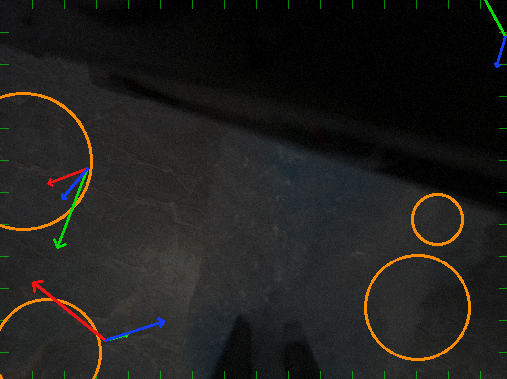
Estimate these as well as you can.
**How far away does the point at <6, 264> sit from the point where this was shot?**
Maybe 6.9 in.

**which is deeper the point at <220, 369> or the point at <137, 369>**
The point at <137, 369> is farther.

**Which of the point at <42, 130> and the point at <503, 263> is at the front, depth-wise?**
The point at <503, 263>, by the look of it.

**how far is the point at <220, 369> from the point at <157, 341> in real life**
They're about 4.6 in apart.

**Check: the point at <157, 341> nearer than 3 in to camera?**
no

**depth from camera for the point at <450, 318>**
Approximately 6.0 in.

